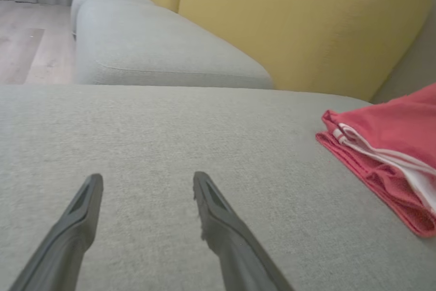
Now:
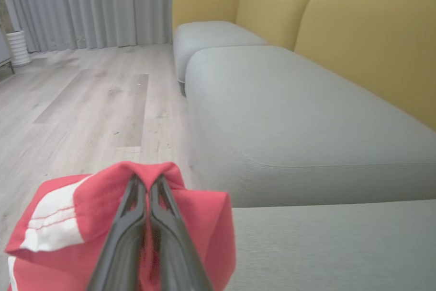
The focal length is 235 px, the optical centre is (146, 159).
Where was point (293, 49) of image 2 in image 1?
[177, 11]
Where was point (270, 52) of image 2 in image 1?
[151, 7]
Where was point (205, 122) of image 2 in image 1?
[77, 51]
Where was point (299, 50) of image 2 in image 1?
[181, 13]
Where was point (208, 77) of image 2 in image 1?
[88, 15]
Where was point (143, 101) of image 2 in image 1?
[33, 52]
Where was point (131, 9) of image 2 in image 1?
out of view
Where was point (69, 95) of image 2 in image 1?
out of view
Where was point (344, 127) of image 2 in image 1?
[185, 49]
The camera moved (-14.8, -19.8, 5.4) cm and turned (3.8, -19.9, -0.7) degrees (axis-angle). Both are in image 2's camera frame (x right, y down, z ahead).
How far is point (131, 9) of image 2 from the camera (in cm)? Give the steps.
Same point in image 1: out of view, so can't triangulate
Depth ≈ 318.9 cm
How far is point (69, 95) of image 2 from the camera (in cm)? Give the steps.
Same point in image 1: out of view, so can't triangulate
Depth ≈ 191.1 cm
